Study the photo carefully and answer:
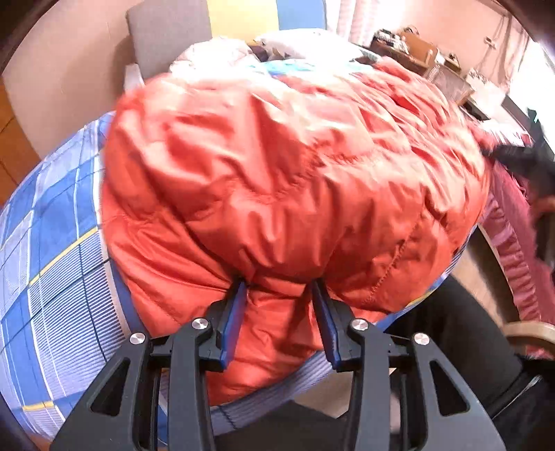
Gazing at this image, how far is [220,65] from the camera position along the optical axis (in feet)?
1.972

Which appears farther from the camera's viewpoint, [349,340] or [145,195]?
[145,195]

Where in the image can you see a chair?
(530, 332)

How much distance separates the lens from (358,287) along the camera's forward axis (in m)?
0.118

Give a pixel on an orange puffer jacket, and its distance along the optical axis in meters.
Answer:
(295, 180), 0.099 meters

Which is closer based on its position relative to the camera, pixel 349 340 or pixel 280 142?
pixel 349 340

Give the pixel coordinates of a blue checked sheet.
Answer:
(45, 243)

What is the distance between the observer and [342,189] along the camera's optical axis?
0.092 meters

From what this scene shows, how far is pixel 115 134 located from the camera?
0.097 meters

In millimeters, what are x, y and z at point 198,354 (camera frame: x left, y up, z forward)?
(27, -42, 62)

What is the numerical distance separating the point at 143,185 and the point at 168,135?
31mm

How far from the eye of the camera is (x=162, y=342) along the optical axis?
69 mm

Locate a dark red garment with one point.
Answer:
(513, 215)

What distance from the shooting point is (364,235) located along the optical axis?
10.0 cm

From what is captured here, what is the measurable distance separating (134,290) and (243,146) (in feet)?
0.333

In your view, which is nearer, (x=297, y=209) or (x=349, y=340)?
(x=349, y=340)

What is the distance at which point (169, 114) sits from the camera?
0.338 feet

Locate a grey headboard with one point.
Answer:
[170,35]

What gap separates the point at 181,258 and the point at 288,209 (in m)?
0.062

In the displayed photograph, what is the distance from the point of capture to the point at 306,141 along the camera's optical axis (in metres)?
0.097

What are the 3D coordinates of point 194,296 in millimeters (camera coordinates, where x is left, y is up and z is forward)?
(45, -35, 108)
